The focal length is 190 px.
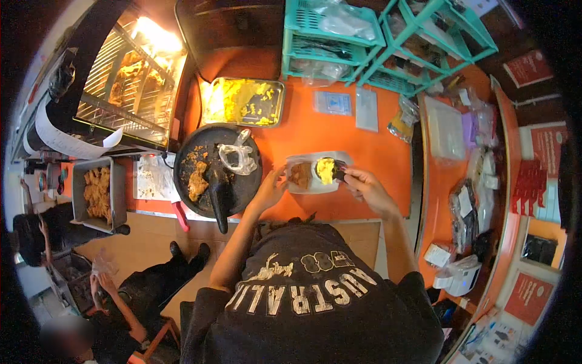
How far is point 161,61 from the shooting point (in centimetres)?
43.9

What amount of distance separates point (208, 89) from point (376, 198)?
73.1cm

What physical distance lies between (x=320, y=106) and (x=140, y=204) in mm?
918

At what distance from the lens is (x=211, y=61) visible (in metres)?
0.62

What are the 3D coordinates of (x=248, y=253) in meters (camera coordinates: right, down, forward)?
(-0.105, 0.171, 0.447)

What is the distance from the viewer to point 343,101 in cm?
70.4

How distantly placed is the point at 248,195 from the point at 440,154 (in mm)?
854

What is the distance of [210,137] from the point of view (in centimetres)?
65.8

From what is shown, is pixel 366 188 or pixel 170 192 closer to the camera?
pixel 366 188

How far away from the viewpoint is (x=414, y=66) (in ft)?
1.74

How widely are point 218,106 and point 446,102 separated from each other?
1.04 meters

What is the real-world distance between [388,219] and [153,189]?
87.0 cm

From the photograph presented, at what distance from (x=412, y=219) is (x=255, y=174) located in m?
1.69

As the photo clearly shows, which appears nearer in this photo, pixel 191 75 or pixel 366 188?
pixel 366 188

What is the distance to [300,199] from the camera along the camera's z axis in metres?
0.72

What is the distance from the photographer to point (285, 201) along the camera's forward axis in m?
0.70

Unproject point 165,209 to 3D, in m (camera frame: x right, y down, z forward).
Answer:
(-0.528, 0.099, 0.665)

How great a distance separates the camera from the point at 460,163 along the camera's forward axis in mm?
661

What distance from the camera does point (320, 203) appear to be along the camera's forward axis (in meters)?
0.72

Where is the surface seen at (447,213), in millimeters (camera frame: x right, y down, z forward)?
(797, 138, 676)
